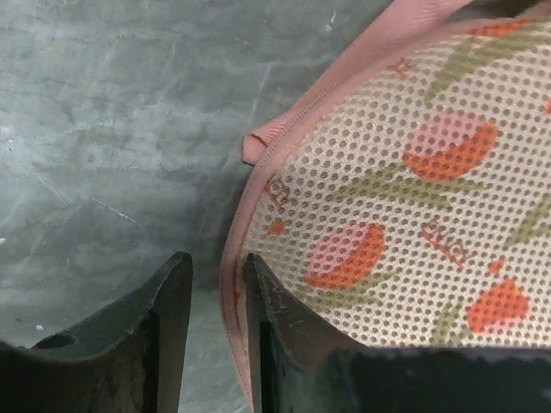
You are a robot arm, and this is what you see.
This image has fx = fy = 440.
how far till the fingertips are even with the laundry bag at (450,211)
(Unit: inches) 0.6 in ahead.
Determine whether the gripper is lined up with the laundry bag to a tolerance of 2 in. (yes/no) No
